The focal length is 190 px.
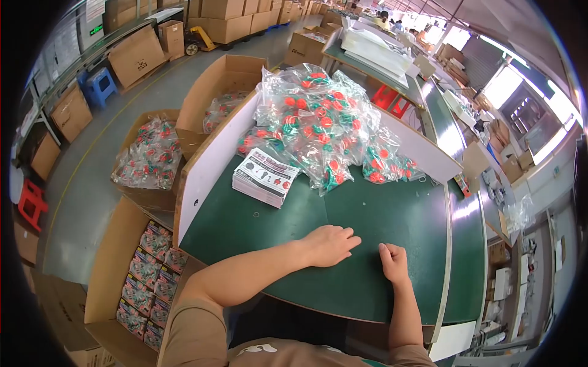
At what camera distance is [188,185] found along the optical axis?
0.304 m

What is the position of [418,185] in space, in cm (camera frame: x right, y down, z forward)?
(45.3, 0.9, 62.7)

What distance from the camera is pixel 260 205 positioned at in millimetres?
438

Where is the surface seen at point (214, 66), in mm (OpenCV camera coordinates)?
(-535, -721, 917)

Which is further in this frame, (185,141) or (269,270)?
(185,141)

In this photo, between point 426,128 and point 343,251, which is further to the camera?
point 426,128

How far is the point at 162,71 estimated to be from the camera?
2154mm

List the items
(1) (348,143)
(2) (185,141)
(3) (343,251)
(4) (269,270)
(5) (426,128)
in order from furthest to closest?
(5) (426,128) → (2) (185,141) → (1) (348,143) → (3) (343,251) → (4) (269,270)

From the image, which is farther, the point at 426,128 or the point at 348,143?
the point at 426,128

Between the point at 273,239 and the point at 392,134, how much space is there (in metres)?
0.498

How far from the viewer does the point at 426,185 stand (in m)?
0.639

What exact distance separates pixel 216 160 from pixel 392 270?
47.4 centimetres

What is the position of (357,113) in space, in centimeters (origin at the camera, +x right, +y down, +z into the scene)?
(15.4, -19.0, 47.2)

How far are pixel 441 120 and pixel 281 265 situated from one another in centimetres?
181.4

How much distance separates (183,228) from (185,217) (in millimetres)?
25

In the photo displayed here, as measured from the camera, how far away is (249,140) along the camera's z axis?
1.520 feet

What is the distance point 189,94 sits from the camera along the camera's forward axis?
0.732 meters

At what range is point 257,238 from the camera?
16.60 inches

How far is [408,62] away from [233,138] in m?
1.425

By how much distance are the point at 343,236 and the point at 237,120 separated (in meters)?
0.350

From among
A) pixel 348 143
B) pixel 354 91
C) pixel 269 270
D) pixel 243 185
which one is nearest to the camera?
pixel 269 270

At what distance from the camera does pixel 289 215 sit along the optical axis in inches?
17.68

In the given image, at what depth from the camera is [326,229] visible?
395 millimetres
